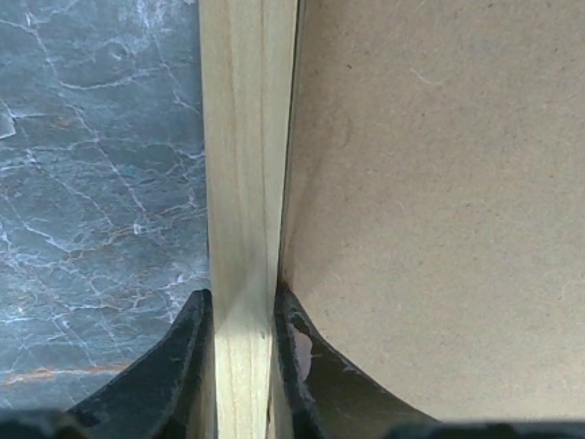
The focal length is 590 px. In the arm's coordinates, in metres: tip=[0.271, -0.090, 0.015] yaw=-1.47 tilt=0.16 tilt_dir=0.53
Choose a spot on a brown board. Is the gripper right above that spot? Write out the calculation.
Brown board: pixel (551, 228)
Going straight down, the gripper lands at: (245, 304)
Error right in the image ≈ 0.067 m
Error up in the image ≈ 0.028 m
Image right, in the arm's axes = (cos(yaw), sin(yaw)) = (cos(-1.47), sin(-1.47)) = (0.101, -0.995)
Image up, in the arm's axes = (-sin(yaw), cos(yaw)) = (0.995, 0.101)
Move = error right × image right + error up × image up = 0.067 × (0.101, -0.995) + 0.028 × (0.995, 0.101) = (0.035, -0.064) m
New position = tip + move = (0.271, -0.090) + (0.035, -0.064) = (0.306, -0.154) m
Length of the move = √(0.035² + (-0.064)²) = 0.073 m
Lined up (within 0.02 m)? 0.073 ≥ 0.02, so no
